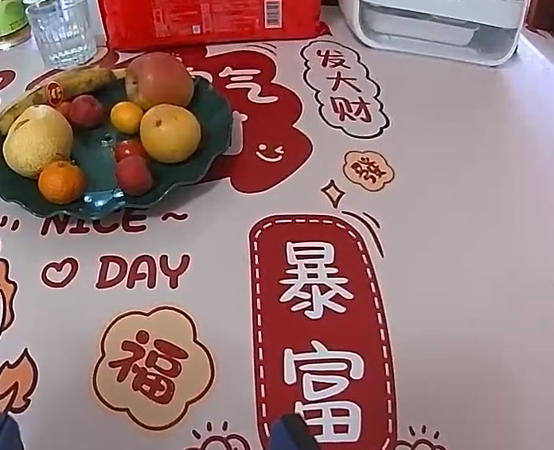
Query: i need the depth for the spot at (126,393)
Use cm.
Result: 28.6 cm.
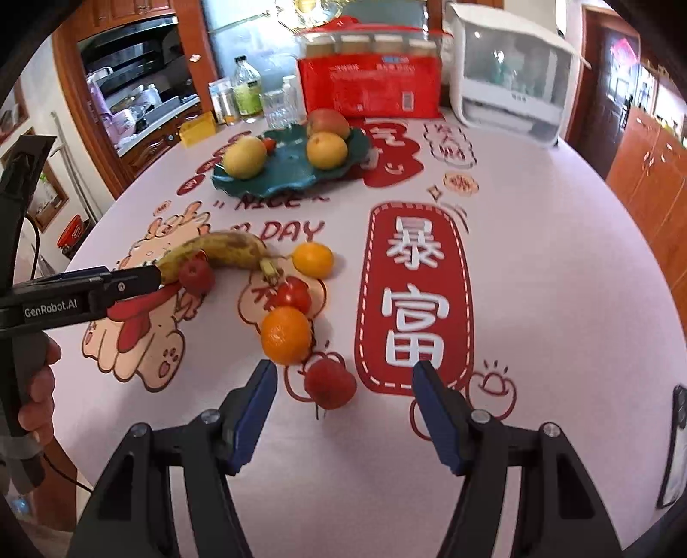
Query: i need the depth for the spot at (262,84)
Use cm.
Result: 51.8 cm.
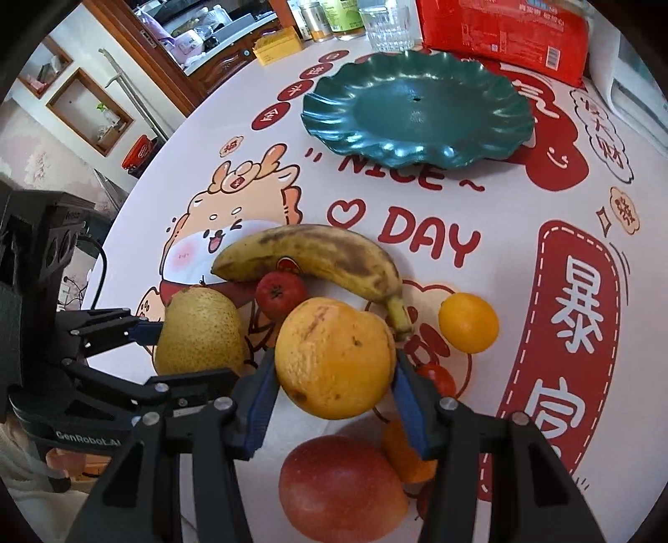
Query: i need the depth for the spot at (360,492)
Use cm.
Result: 8.0 cm.
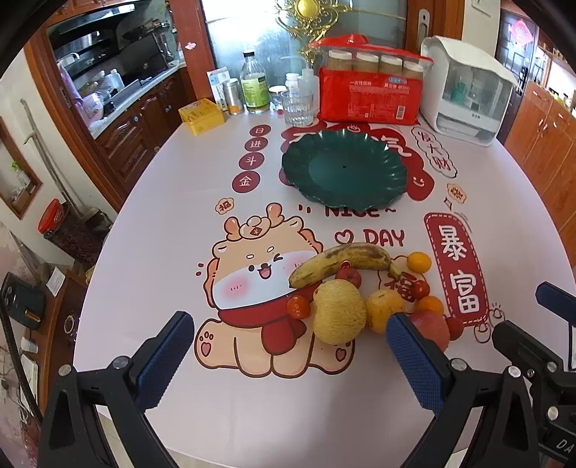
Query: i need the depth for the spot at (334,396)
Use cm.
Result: 21.9 cm.
